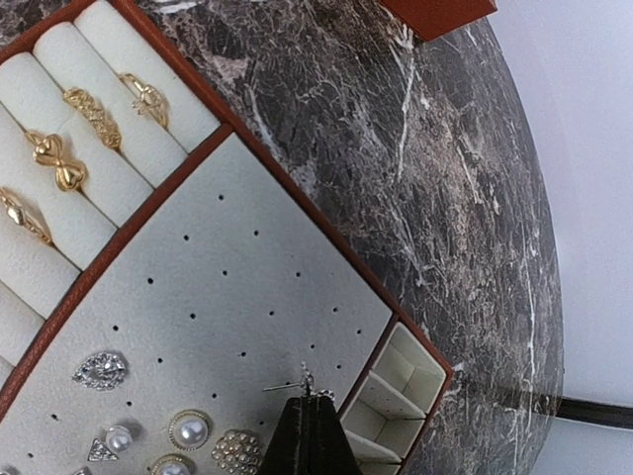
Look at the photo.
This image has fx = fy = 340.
between pixel [400, 86] and pixel [169, 417] which is further from camera
Answer:
pixel [400, 86]
between pixel [174, 327] and pixel [481, 293] which is further from camera
Answer:
pixel [481, 293]
Camera distance of pixel [59, 208]? Give it in m. A rough figure will do. Digits only.
Answer:
0.06
Find the depth of pixel [95, 429]. Give it in m. A rough figure will do. Digits only.
Answer:
0.06
